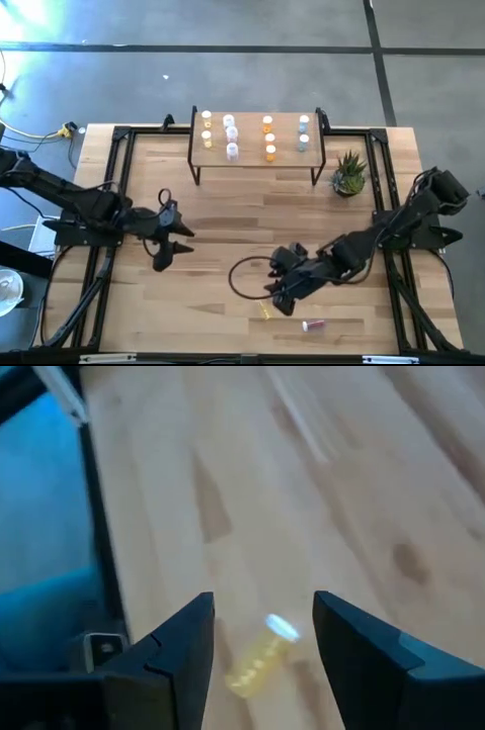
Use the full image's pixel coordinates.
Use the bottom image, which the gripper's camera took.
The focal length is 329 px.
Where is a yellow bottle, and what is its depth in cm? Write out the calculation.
Location: (256, 657)
Opposite edges: (234, 693), (288, 621)
Apparent size = sqrt((288 - 234)^2 + (693 - 621)^2) = 90 px
Physical size ≈ 7.2 cm
Distance = focal length * physical size / apparent size = 329 * 7.2 / 90 = 26.3 cm
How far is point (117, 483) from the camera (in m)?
0.376
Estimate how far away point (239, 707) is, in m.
0.256
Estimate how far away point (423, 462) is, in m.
0.260
